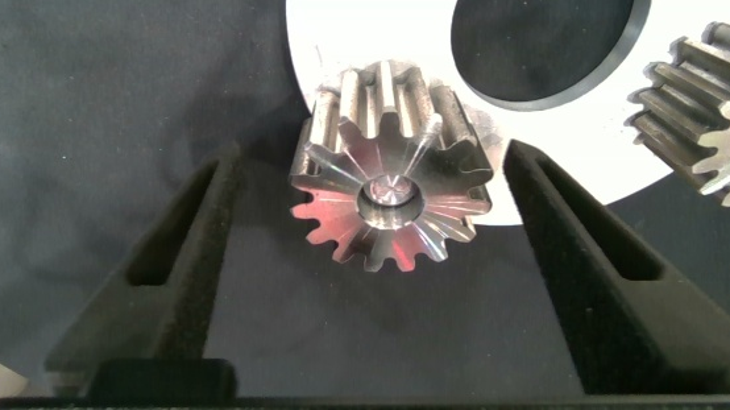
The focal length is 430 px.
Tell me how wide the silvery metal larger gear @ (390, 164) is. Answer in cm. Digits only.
4.6

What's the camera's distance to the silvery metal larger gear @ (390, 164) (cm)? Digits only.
9.9

